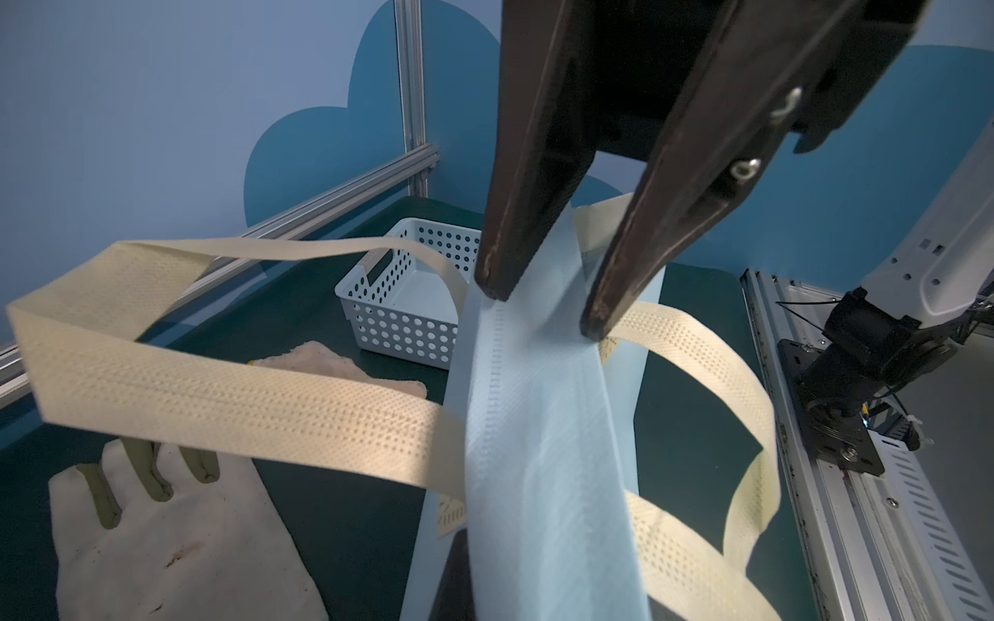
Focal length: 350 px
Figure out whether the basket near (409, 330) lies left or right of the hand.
Left.

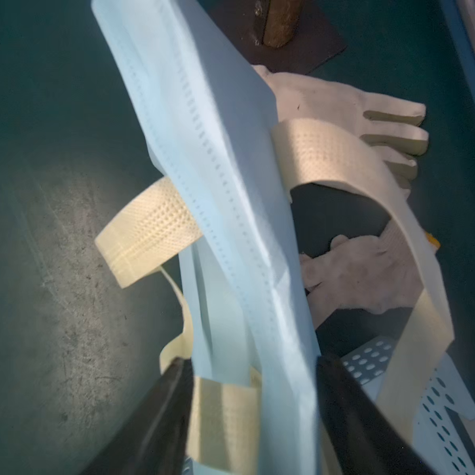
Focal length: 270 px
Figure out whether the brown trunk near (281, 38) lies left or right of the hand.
Right.

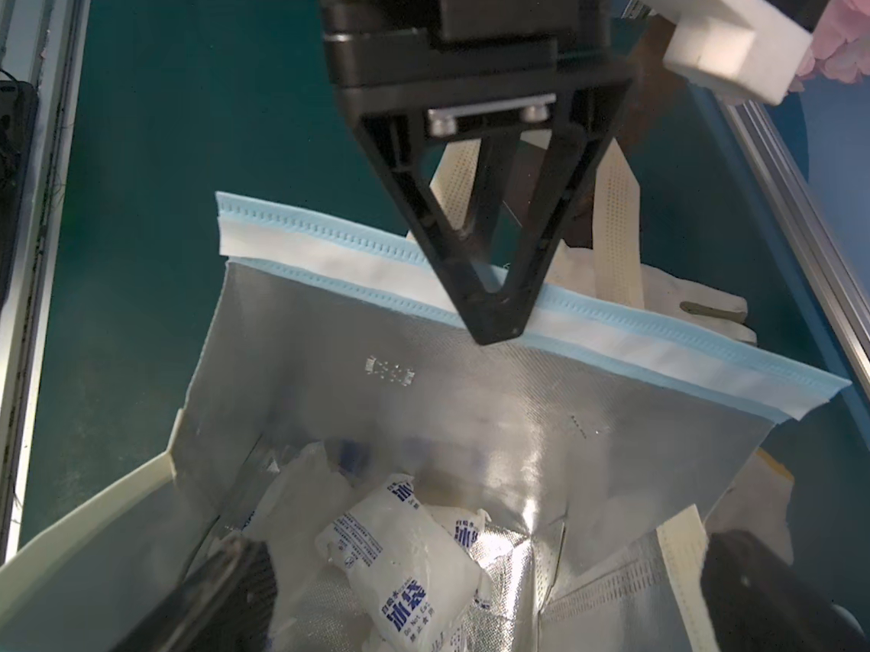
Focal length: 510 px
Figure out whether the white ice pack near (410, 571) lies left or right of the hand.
Left.

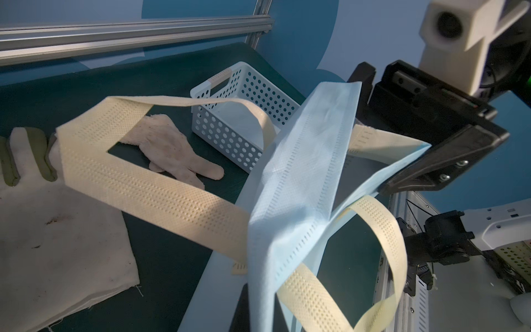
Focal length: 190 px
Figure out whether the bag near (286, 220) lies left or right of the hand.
Right.

